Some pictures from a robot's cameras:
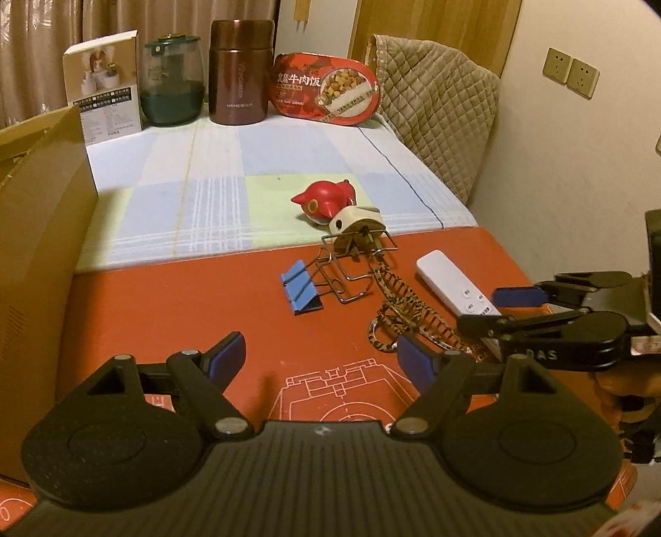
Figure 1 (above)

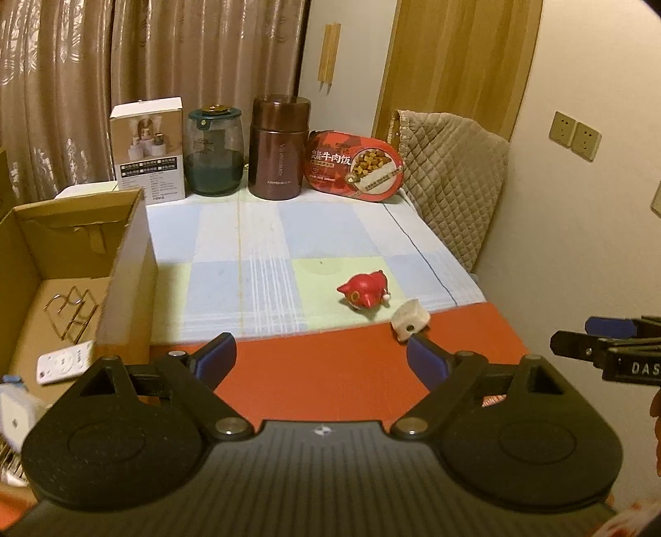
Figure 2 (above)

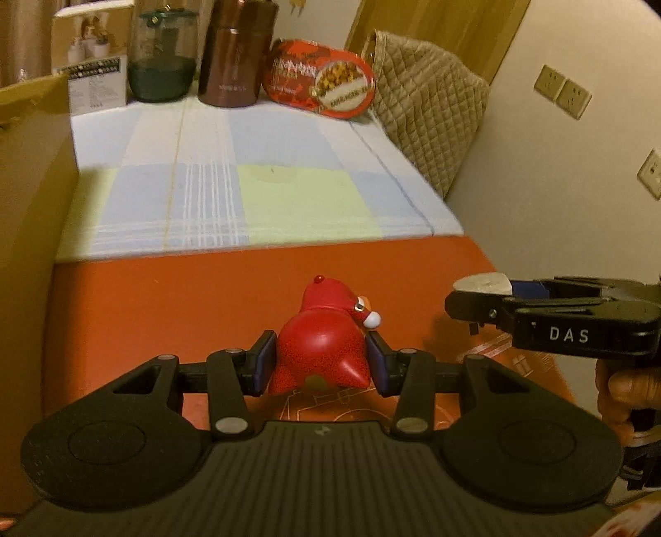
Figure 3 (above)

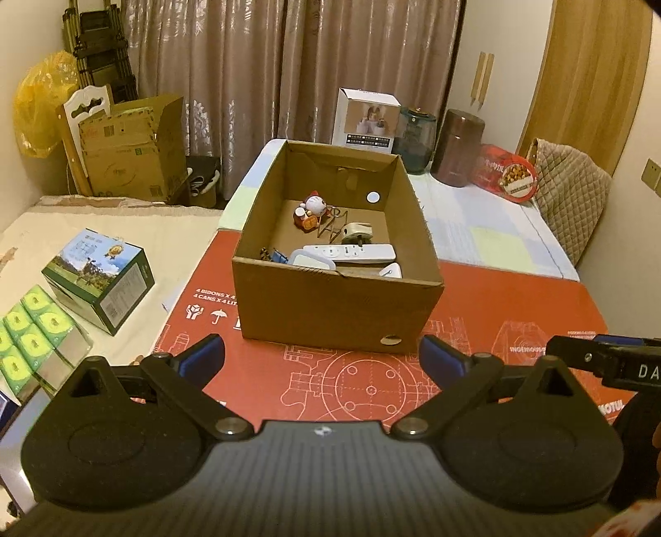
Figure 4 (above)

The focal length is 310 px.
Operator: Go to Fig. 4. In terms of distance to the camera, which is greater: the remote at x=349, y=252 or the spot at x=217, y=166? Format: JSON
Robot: {"result": "spot at x=217, y=166"}
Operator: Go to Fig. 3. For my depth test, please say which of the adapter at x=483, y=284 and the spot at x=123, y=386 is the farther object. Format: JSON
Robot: {"result": "adapter at x=483, y=284"}
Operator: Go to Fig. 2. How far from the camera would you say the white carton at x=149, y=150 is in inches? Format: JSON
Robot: {"result_in": 17.9}
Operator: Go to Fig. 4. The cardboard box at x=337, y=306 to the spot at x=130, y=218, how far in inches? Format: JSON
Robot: {"result_in": 39.4}
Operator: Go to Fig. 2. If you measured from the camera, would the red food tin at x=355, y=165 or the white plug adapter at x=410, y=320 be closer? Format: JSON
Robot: {"result": "white plug adapter"}
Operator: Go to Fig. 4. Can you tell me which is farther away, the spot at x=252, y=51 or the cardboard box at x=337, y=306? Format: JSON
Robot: {"result": "spot at x=252, y=51"}
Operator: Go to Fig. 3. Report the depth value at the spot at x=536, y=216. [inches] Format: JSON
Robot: {"result_in": 27.6}
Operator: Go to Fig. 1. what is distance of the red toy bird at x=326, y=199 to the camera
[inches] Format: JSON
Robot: {"result_in": 11.7}
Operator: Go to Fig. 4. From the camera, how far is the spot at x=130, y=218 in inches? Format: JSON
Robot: {"result_in": 38.3}
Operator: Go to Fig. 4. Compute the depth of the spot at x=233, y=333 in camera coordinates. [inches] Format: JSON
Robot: {"result_in": 14.7}
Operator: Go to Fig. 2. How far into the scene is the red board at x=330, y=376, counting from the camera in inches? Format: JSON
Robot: {"result_in": 12.4}
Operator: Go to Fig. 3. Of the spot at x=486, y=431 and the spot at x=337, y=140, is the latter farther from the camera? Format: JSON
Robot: {"result": true}
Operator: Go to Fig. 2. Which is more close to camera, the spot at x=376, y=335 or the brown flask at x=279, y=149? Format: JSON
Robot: {"result": "spot at x=376, y=335"}
